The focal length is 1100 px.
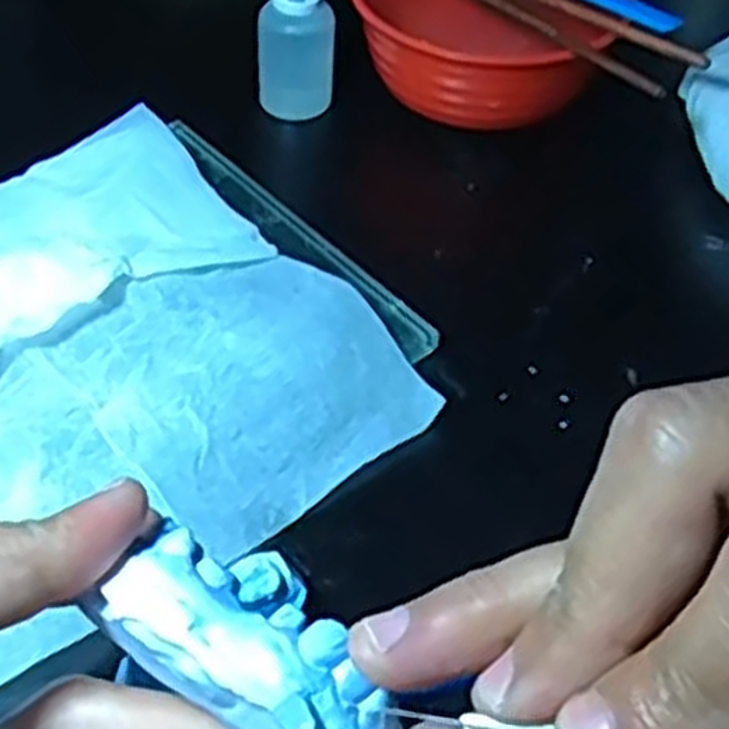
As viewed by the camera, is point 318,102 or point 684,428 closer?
point 684,428

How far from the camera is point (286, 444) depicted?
12.98 inches

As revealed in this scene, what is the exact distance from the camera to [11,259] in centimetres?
35.4

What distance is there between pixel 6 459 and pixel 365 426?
108 mm

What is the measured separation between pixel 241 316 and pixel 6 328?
2.84 inches

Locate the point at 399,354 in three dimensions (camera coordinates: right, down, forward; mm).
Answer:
(11, -3, 352)

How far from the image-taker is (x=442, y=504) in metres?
0.331

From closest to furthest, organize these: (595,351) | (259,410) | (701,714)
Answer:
(701,714) → (259,410) → (595,351)

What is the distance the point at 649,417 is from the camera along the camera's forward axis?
169 mm

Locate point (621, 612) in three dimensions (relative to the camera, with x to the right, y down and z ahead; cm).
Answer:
(3.8, 3.7, 17.0)

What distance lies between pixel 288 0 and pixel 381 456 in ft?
0.631

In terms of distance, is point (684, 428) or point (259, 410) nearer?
point (684, 428)

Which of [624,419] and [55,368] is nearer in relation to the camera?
[624,419]

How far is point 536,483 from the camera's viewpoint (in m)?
0.339

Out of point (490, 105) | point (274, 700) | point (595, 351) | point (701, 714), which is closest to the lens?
point (701, 714)

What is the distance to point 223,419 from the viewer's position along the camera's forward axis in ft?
1.064

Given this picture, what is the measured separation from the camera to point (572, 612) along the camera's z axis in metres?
0.172

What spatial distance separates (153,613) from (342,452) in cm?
15.4

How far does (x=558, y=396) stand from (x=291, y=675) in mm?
197

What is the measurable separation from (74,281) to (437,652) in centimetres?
20.1

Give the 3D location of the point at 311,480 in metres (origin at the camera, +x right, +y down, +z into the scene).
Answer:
(-0.016, 0.034, 0.329)

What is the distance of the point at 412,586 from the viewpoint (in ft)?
1.022

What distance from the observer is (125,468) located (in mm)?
310
